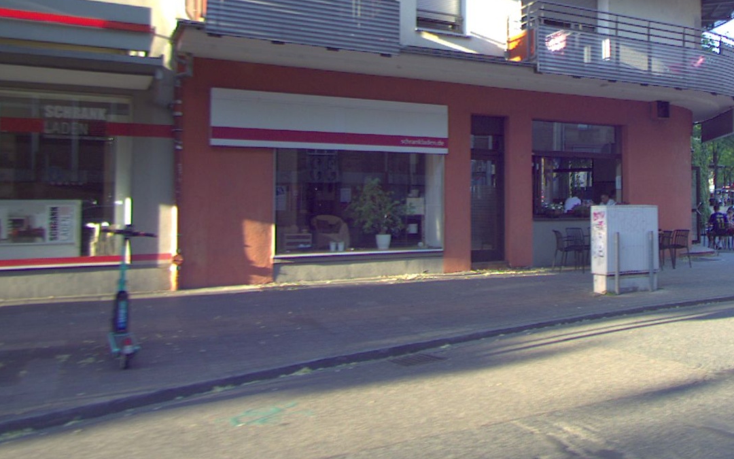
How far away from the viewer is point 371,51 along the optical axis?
38.2 ft

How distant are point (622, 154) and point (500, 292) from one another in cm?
663

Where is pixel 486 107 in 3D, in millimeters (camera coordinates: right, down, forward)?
(2458, -2421, 13498)

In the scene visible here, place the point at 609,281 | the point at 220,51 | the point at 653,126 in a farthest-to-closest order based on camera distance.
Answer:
1. the point at 653,126
2. the point at 220,51
3. the point at 609,281

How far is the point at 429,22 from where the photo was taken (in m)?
13.1

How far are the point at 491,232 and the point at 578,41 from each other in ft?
13.9

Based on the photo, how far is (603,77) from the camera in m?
13.3

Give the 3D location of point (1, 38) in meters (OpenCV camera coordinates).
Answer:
(-4.59, -2.37, 9.31)

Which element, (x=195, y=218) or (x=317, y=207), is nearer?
(x=195, y=218)

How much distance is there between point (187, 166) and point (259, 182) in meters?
1.18

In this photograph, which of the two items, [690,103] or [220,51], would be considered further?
[690,103]

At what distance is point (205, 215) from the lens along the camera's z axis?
11751 mm

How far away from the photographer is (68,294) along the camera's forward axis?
34.9ft

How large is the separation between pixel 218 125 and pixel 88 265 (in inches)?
112

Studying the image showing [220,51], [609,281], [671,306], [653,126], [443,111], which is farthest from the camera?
[653,126]

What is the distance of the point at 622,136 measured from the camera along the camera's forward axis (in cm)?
1492

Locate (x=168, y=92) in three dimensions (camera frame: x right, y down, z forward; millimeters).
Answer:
(-3172, -2170, 11466)

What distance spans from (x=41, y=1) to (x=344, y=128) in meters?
4.91

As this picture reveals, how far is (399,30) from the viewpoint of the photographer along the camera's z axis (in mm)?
12637

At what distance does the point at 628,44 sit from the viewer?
1303 centimetres

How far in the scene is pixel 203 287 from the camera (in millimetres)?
11421

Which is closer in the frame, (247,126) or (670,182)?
(247,126)

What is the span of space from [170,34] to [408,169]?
5338mm
